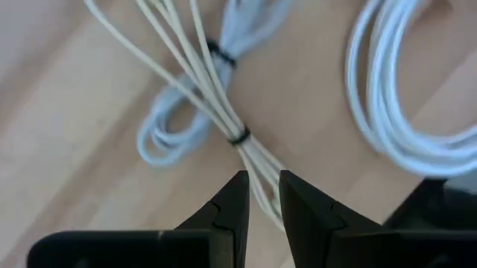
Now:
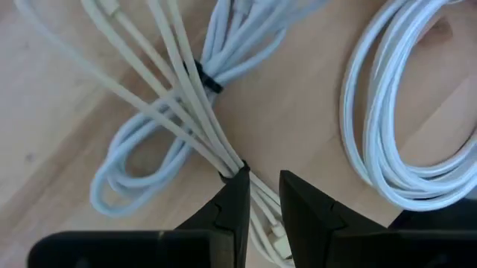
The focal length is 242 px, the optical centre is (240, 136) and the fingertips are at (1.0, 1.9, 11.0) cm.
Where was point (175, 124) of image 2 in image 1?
[196, 96]
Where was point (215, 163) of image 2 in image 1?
[225, 130]
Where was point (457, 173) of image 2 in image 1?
[472, 142]
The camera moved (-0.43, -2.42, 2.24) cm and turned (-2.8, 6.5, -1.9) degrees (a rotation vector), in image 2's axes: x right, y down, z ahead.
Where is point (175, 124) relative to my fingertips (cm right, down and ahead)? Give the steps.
Same point in image 1: (196, 96)
Lens distortion: small
With the camera's turn undone = (196, 96) rotated by (2.8, -6.5, 1.9) degrees = (168, 80)
Disparity in y = 80 - 124 = -44 px
Pixels from centre = 80 - 136 = -56 px
Depth = (focal length × move down - pixels from centre × move ahead) / disparity = (242 × (-2.42) - (-56) × 2.24) / (-44) = (-585.64 - (-125.44)) / (-44) = -460.2 / (-44) = 10.5 cm
Right of the camera = (x - centre x) × depth / focal length = (175 - 240) × 10.5 / 242 = -2.8 cm
Down from the camera = (y - centre y) × depth / focal length = (124 - 136) × 10.5 / 242 = -0.5 cm
From the fingertips = (right, down, depth) - fingertips = (-2.8, -0.5, 10.5) - (1.0, 1.9, 11.0) = (-3.8, -2.4, -0.5) cm
Between the fingers? no
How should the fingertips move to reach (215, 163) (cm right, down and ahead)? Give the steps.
Same point in image 1: (225, 130)
Lens distortion: small
With the camera's turn undone = (225, 130) rotated by (2.8, -6.5, 1.9) degrees = (197, 117)
Disparity in y = 117 - 163 = -46 px
Pixels from centre = 117 - 136 = -19 px
Depth = (focal length × move down - pixels from centre × move ahead) / disparity = (242 × (-2.42) - (-19) × 2.24) / (-46) = (-585.64 - (-42.56)) / (-46) = -543.08 / (-46) = 11.8 cm
Right of the camera = (x - centre x) × depth / focal length = (215 - 240) × 11.8 / 242 = -1.2 cm
Down from the camera = (y - centre y) × depth / focal length = (163 - 136) × 11.8 / 242 = 1.3 cm
From the fingertips = (right, down, depth) - fingertips = (-1.2, 1.3, 11.8) - (1.0, 1.9, 11.0) = (-2.2, -0.6, 0.8) cm
Between the fingers? maybe
